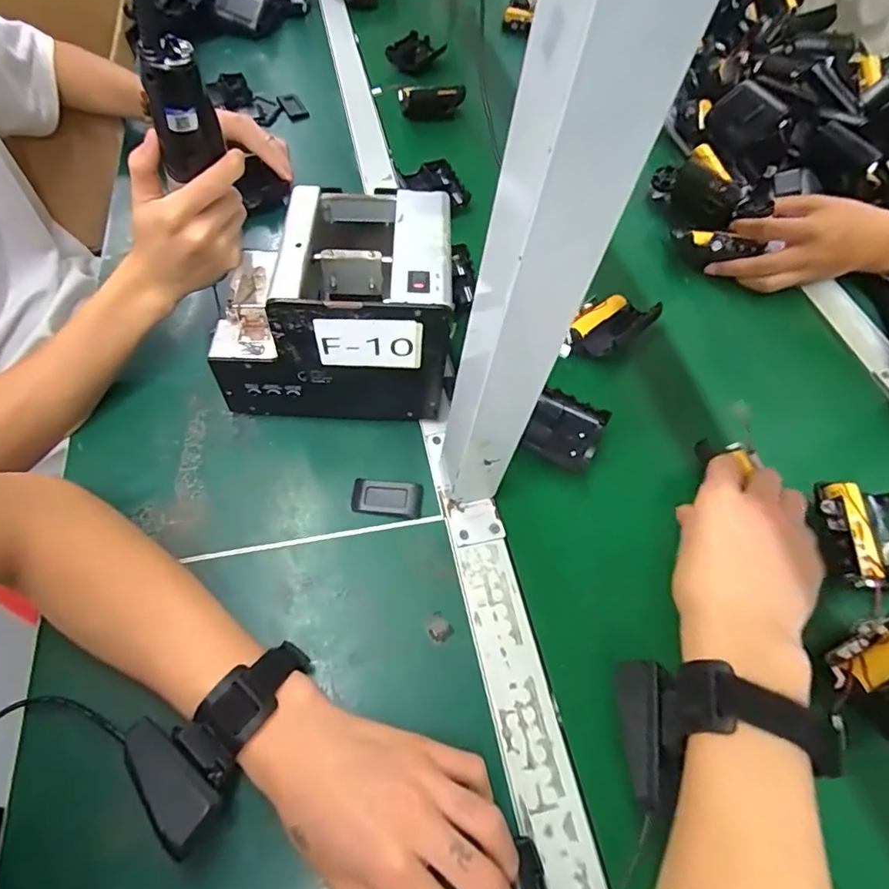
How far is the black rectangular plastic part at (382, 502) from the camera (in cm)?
43.4
